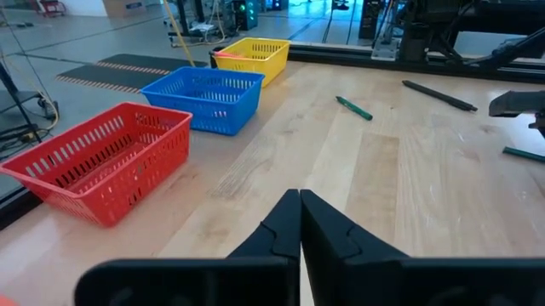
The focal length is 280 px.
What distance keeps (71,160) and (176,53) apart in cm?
379.9

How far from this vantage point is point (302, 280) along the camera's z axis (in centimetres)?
21.2

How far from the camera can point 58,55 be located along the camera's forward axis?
145.95 inches

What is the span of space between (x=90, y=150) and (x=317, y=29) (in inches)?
185.06

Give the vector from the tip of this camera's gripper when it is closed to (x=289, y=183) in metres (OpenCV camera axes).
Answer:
(0.006, 0.011, 0.197)

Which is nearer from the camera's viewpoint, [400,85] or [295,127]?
[295,127]

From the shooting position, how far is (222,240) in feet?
0.804

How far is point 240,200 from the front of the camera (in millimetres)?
286

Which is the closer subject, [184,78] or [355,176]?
[355,176]

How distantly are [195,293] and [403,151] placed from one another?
360mm

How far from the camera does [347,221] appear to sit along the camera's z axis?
7.6 centimetres

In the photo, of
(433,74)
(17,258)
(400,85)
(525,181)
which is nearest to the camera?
(17,258)

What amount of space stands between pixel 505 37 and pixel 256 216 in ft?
3.204

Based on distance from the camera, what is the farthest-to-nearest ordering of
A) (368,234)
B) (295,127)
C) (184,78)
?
(184,78), (295,127), (368,234)

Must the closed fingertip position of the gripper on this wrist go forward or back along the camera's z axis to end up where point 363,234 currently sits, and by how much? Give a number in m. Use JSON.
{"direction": "back", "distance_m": 0.041}

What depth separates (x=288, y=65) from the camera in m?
0.634

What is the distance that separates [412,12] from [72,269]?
2.140 ft

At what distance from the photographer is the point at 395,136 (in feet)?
1.242

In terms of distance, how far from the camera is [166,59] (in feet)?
11.299

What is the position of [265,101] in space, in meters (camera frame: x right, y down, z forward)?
(-0.016, -0.095, 0.481)

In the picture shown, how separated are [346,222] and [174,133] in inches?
10.29

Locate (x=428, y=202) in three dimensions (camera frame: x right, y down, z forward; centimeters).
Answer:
(15.5, 4.7, 27.7)

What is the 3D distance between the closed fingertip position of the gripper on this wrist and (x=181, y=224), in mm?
186

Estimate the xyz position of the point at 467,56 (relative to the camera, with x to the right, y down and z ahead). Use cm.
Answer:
(41.5, -21.5, 58.9)

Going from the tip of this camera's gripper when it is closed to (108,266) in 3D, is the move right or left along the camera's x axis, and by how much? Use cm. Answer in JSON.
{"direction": "left", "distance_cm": 3.1}

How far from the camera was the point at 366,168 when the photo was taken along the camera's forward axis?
32.4 cm
